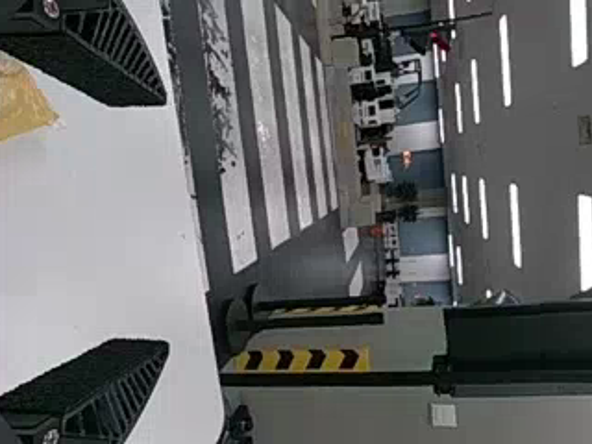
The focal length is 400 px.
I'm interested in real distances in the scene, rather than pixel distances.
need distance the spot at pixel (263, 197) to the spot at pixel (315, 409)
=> 5.1 ft.
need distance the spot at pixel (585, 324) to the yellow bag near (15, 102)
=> 5.3 ft.
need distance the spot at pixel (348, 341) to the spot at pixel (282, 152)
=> 6.3 ft.
